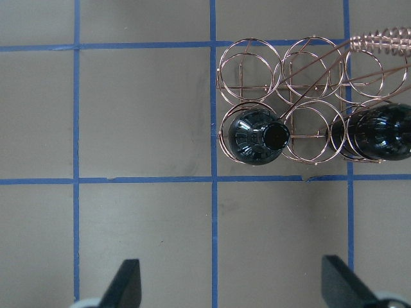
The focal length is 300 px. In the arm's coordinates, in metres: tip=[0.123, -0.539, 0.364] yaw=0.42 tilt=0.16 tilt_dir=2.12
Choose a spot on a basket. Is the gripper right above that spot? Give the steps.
Basket: pixel (289, 89)
Going straight down, the gripper lands at: (219, 199)
Offset right in the picture ≈ 0.125 m
Offset up in the picture ≈ 0.193 m
Picture right, in the arm's axes = (cos(yaw), sin(yaw)) = (cos(0.42), sin(0.42)) = (0.913, 0.408)
Picture up, in the arm's axes = (-sin(yaw), cos(yaw)) = (-0.408, 0.913)
Move = offset right × picture right + offset up × picture up = 0.125 × (0.913, 0.408) + 0.193 × (-0.408, 0.913) = (0.035, 0.227) m
New position = tip + move = (0.123, -0.539) + (0.035, 0.227) = (0.158, -0.312) m
Distance to move = √(0.035² + 0.227²) = 0.230 m
Lined up (within 0.02 m)? 0.230 ≥ 0.02, so no
